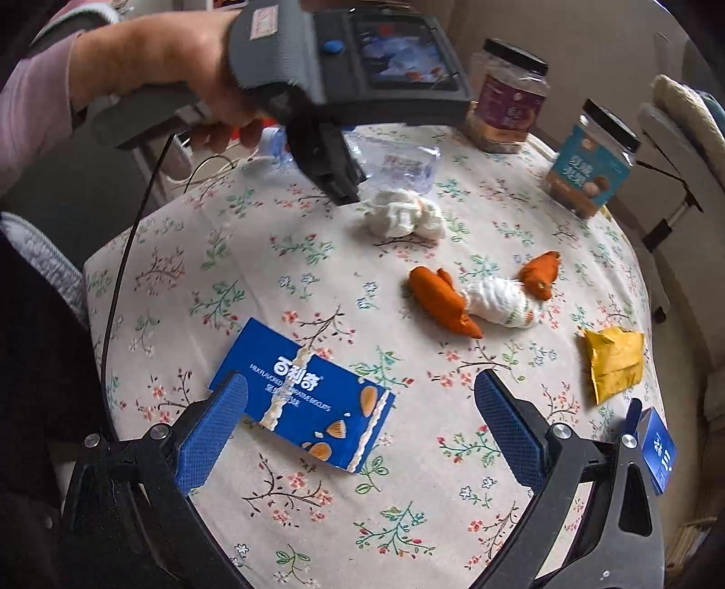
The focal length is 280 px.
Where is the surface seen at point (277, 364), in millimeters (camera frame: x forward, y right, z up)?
(159, -51, -41)

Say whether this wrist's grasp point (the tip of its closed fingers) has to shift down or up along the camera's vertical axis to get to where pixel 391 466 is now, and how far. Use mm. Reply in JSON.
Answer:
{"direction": "down", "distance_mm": 73}

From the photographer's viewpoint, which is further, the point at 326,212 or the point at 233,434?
the point at 326,212

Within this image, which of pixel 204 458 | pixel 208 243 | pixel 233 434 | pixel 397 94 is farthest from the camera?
pixel 208 243

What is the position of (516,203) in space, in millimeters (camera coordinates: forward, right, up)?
(286, 184, 111)

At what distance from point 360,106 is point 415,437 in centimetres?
19.2

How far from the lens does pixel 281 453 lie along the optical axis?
0.499 ft

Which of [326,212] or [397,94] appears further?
[326,212]

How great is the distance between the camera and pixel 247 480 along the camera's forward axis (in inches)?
5.52

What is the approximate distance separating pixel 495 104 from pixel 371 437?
38.9cm

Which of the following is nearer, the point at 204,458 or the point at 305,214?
the point at 204,458

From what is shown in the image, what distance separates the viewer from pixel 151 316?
18.1cm

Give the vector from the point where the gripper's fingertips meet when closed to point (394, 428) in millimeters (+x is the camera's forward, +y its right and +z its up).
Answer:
(39, 20, -50)

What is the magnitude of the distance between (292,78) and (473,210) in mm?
241

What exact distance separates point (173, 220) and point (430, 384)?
275 millimetres

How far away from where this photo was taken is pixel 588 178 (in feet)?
0.810

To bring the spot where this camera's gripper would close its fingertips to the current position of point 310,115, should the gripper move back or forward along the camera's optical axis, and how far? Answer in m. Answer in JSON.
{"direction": "back", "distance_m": 0.028}

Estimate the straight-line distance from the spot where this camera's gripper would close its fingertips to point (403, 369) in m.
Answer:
0.066

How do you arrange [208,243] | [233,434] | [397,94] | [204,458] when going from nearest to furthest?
[204,458], [397,94], [233,434], [208,243]

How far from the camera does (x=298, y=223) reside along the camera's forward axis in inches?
9.29

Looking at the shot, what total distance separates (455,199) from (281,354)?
23.2 centimetres

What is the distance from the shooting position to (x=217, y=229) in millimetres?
224

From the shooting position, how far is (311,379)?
0.158m

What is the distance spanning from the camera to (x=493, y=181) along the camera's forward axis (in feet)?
0.980

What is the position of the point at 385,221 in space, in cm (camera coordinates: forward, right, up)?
(21.6, 1.8, 5.9)

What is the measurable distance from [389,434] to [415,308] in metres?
0.094

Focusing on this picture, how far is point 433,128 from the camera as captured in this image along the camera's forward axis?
0.343 metres
